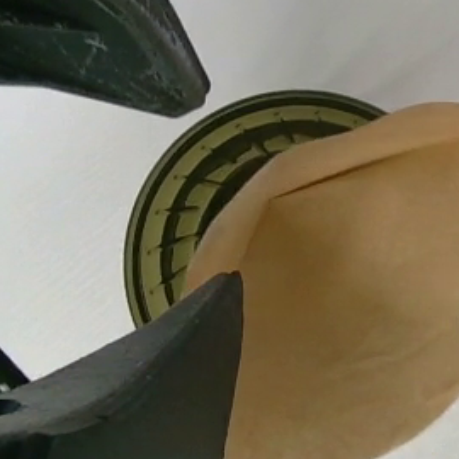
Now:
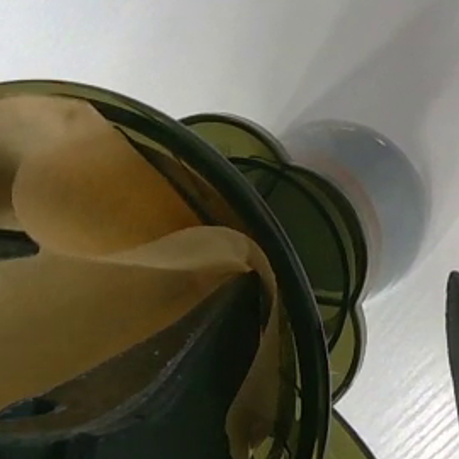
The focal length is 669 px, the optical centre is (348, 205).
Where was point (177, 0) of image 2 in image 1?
[204, 9]
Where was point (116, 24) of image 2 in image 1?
hidden
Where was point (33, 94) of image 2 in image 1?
moved
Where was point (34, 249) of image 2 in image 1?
moved
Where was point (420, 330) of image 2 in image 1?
hidden
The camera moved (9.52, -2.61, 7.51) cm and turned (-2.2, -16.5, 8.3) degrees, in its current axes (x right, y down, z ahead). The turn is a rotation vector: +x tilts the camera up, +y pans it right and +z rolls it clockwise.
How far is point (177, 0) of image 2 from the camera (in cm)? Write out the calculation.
In image 1: (204, 9)
Lens distortion: small
Corrected for the turn = (204, 9) rotated by (2.2, 16.5, -8.3) degrees = (370, -5)
Disparity in x = 370 - 177 = 193 px
Pixels from centre = 370 - 348 = 22 px
Depth = (focal length * move right - pixels from centre * move ahead) / disparity = (669 * 9.52 - 22 * 7.51) / 193 = (6368.88 - 165.22) / 193 = 6203.66 / 193 = 32.1 cm
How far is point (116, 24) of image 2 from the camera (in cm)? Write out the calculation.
In image 1: hidden, so can't triangulate
Depth: about 33.0 cm
